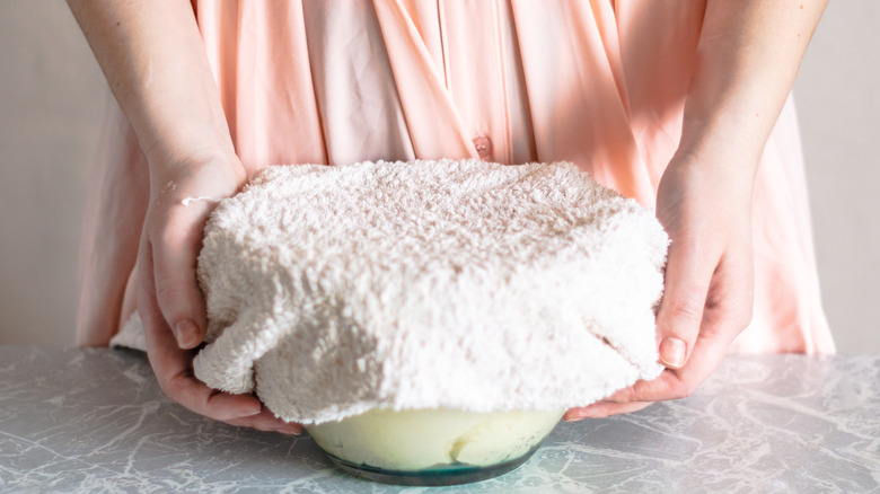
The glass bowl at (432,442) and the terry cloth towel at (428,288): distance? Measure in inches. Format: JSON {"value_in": 4.2}
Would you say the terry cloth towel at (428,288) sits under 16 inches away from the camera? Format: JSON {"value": false}
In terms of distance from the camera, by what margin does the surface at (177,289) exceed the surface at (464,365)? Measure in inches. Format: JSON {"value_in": 3.5}
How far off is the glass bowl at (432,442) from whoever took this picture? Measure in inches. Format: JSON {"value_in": 23.7}
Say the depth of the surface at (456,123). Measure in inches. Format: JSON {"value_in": 30.0}
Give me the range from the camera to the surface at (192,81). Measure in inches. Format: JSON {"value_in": 29.0}
